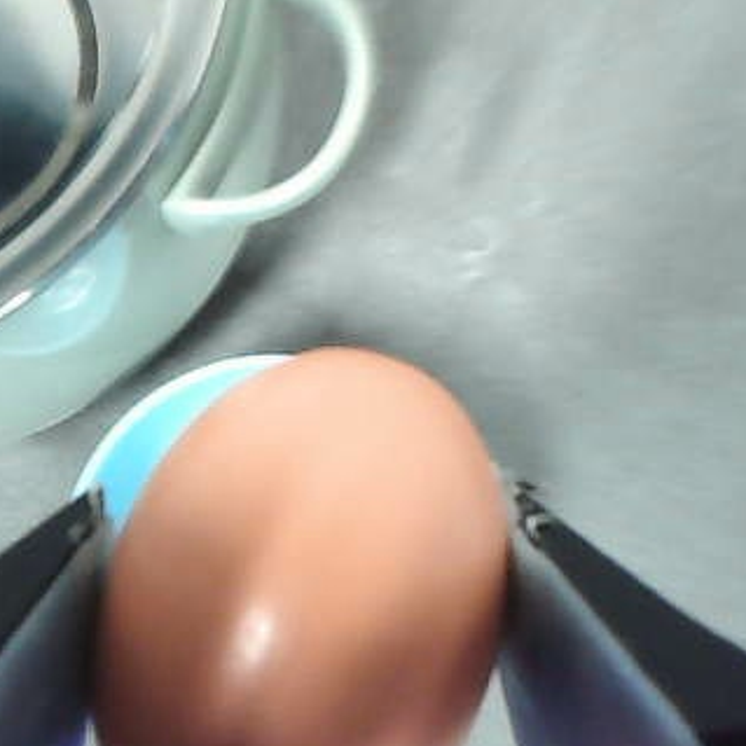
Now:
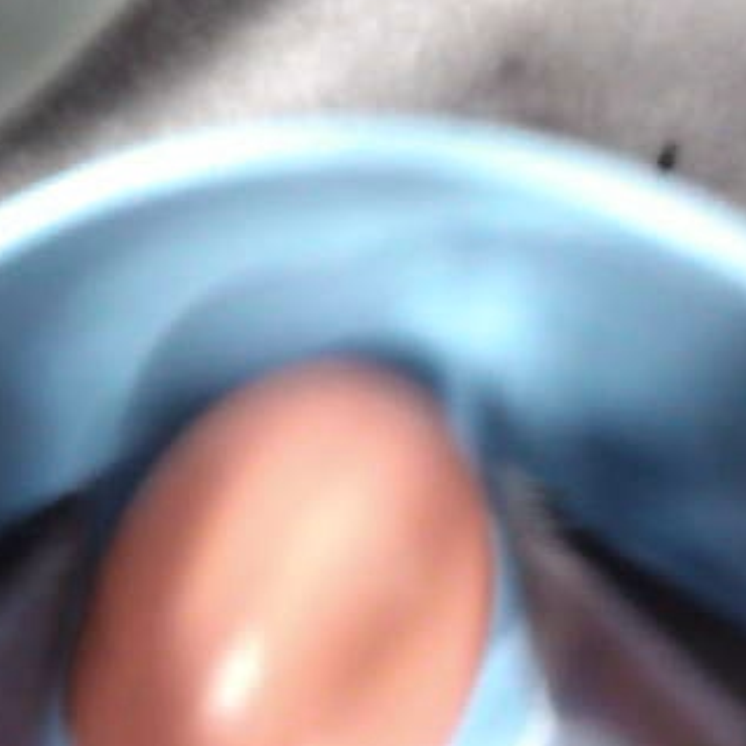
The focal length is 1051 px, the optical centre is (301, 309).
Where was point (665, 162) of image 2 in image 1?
hidden
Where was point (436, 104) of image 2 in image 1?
[300, 347]
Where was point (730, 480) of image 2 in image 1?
hidden
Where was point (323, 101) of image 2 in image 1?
[256, 348]
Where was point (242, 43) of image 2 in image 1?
[223, 327]
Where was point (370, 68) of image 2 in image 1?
[274, 335]
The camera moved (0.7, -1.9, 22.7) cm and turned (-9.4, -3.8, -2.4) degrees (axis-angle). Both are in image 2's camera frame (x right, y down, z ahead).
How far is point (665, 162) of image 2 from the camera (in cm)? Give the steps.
Match in image 1: hidden, so can't triangulate
Depth by eye ≈ 14.5 cm
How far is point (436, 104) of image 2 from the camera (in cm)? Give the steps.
Match in image 1: (300, 347)
Lens distortion: small
Without the rotation = (300, 347) rotated by (9.4, 3.8, 2.4) degrees = (372, 175)
Shift in y = 175 - 104 = 71 px
Pixels from centre = 175 - 309 = -134 px
Depth = (focal length · move down - pixels from centre · move ahead) / shift = (1051 · (-1.9) - (-134) · 22.7) / 71 = (-1996.9 - (-3041.8)) / 71 = 1044.9 / 71 = 14.7 cm
